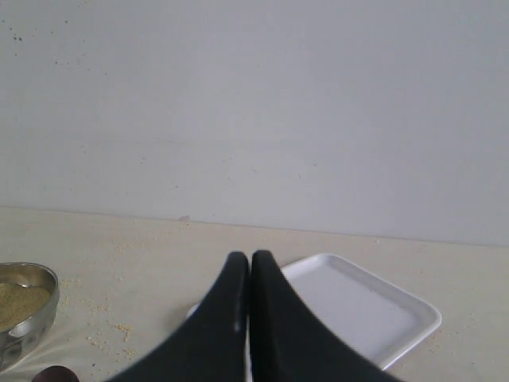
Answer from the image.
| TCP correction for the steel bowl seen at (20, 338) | Left by 21 centimetres / down by 20 centimetres |
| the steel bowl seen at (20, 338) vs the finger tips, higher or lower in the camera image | Lower |
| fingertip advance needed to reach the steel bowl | 19 centimetres |
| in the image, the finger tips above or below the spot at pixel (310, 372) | Above |
